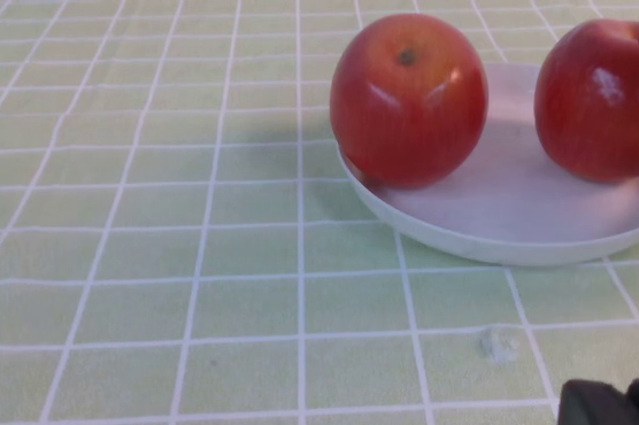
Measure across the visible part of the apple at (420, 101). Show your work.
True span ≈ 7.7 cm
Edges: (330, 101), (487, 101)
Span in the image = 487 − 330 = 157 px
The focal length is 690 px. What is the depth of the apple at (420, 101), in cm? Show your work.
Distance from the camera = focal length × true span / span in the image = 690 × 7.7 / 157 = 33.8 cm
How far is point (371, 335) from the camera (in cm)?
29.3
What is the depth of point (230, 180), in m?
0.38
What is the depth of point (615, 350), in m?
0.29
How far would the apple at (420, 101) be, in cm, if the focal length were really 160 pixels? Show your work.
Distance from the camera = focal length × true span / span in the image = 160 × 7.7 / 157 = 7.8 cm
